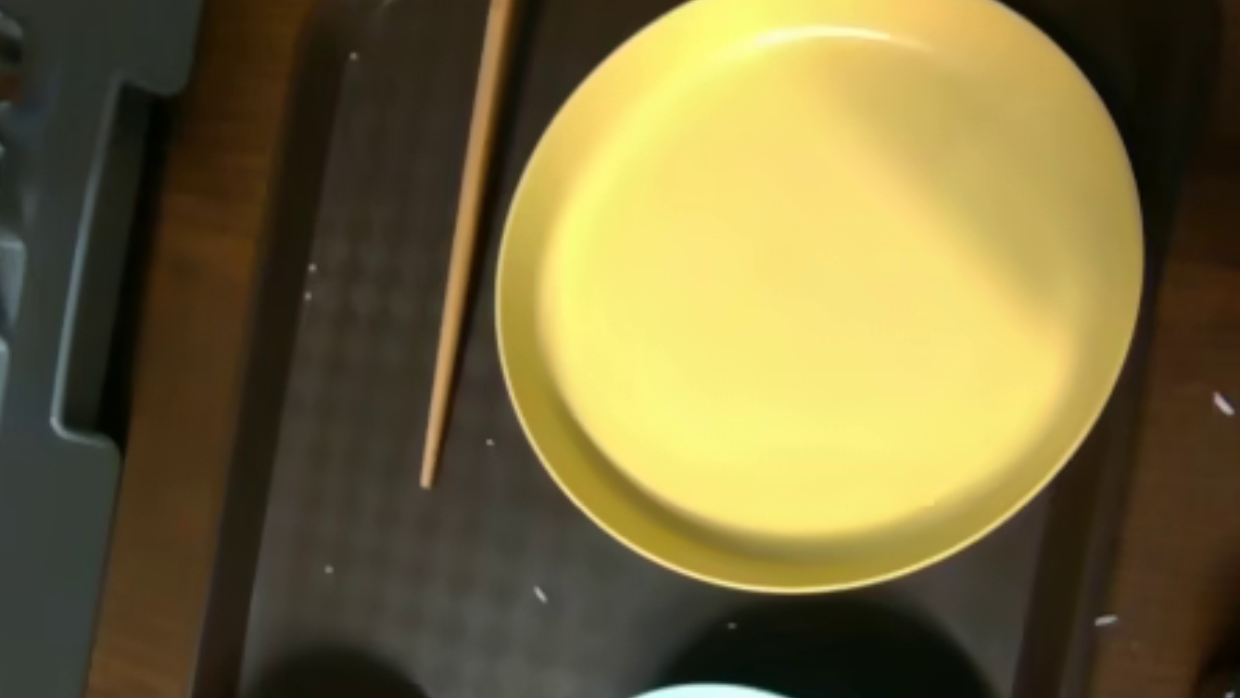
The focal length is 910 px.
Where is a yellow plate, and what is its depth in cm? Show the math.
Location: (821, 260)
Edge pixels: (499, 282), (1141, 282)
Size in pixels = 1141 - 499 = 642 px
Real size ≈ 18.5 cm
Distance from the camera = focal length * real size / size in pixels = 910 * 18.5 / 642 = 26.2 cm
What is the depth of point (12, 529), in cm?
35.4
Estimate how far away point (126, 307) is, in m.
0.39
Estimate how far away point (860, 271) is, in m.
0.27
